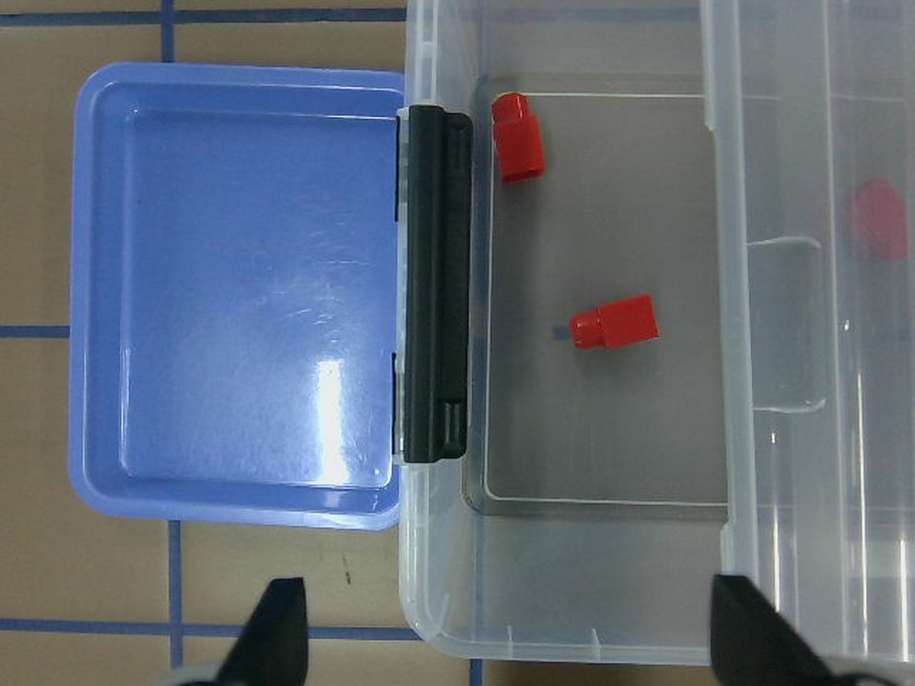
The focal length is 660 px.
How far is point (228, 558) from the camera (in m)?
0.52
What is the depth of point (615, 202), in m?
0.50
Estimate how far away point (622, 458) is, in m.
0.51
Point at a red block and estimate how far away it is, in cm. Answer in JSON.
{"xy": [624, 322], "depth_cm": 46.5}
